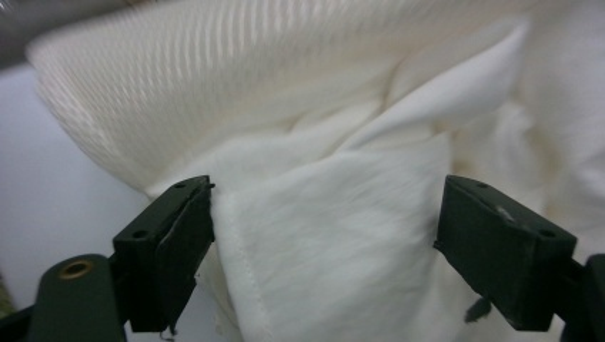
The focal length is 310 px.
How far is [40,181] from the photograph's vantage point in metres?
0.22

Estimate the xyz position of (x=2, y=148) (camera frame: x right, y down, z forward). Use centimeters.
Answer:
(-23.3, -1.7, 23.9)

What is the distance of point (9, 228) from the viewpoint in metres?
0.20

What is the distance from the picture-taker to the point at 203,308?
17.9 cm

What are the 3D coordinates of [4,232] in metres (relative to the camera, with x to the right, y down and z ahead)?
(-0.195, 0.041, 0.202)

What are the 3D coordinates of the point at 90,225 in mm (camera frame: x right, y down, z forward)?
(-143, 37, 207)

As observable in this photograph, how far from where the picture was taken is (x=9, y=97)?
0.27 meters

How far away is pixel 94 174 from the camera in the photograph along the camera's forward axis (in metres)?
0.23

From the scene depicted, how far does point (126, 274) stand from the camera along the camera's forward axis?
6.5 centimetres

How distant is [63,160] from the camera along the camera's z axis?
0.23 meters

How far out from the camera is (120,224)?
208mm

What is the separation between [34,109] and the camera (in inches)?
10.30
